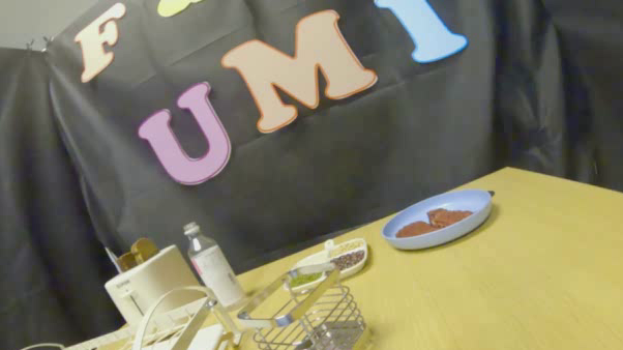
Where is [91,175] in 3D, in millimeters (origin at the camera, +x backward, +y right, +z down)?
(-1080, -819, -42)

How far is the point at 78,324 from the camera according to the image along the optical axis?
76.2 cm

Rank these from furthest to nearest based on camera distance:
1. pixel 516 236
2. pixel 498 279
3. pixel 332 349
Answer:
pixel 516 236 → pixel 498 279 → pixel 332 349

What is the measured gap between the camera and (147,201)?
42.65 inches

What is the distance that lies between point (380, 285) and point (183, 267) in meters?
0.496

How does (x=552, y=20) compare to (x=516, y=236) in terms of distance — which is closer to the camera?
(x=516, y=236)

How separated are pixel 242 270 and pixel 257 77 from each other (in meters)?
0.708

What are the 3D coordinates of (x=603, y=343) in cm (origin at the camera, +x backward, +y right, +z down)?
(-15.3, 22.3, 13.3)

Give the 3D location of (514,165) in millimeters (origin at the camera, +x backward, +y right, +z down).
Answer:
(-807, 545, -55)

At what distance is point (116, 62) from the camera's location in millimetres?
1100

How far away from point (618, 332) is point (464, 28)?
92.5cm

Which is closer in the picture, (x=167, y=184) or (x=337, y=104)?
(x=337, y=104)

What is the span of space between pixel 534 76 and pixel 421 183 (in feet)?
1.625

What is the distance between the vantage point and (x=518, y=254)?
35.6cm

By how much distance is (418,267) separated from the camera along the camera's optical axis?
0.443 metres

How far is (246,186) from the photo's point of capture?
1038 mm

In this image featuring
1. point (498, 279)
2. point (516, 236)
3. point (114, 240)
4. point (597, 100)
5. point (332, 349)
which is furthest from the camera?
point (114, 240)

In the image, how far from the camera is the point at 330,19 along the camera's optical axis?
94.1cm

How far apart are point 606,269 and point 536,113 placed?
27.12 inches

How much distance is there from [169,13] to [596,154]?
151.2 centimetres

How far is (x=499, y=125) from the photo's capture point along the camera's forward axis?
0.802m

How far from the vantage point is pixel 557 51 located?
70.7cm

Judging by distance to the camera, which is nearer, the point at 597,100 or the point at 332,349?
the point at 332,349
